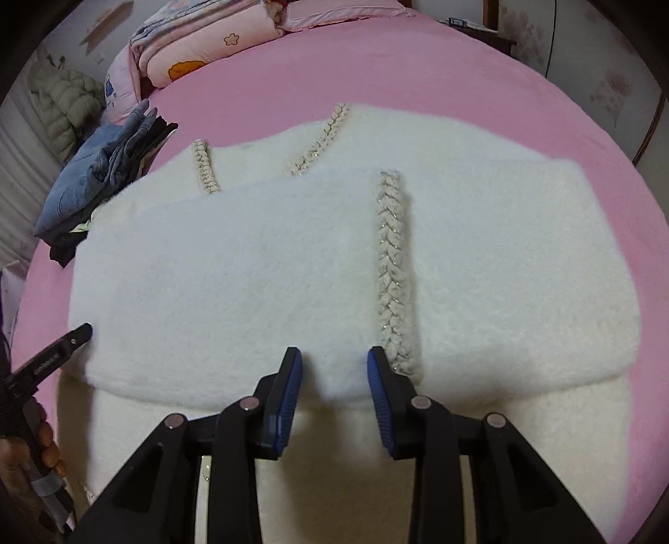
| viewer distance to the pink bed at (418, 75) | 28.5 centimeters. |
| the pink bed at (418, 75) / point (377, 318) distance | 39.4 centimeters. |
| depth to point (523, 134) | 19.7 centimeters. |
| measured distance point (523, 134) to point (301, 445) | 35.7 centimeters. |
